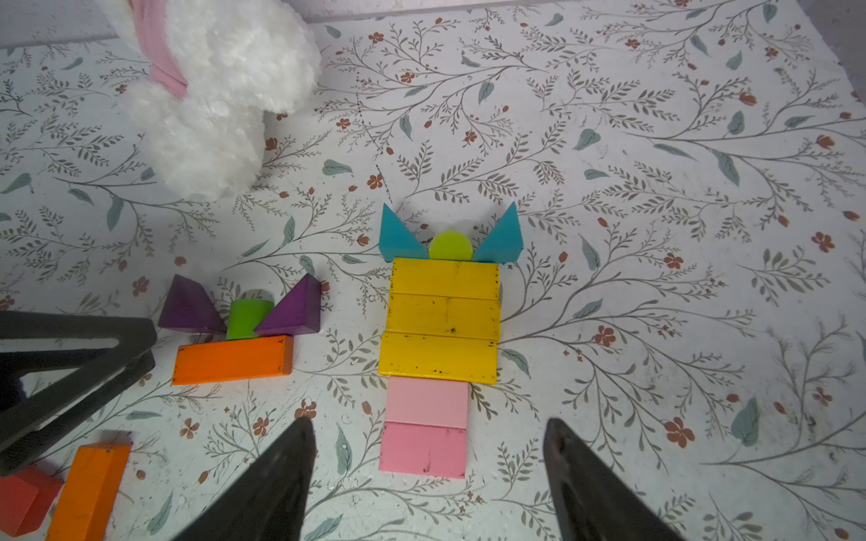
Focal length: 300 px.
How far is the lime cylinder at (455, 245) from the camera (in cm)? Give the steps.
Real span ≈ 3.5 cm
Edge pixels: (430, 244), (473, 246)
Span in the image = √((473 - 430)² + (246 - 244)²) = 43 px
Distance = focal length · real span / span in the image = 300 · 3.5 / 43 = 24.4 cm
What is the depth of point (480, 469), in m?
0.220
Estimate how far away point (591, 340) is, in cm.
24.5
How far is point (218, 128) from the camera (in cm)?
24.8
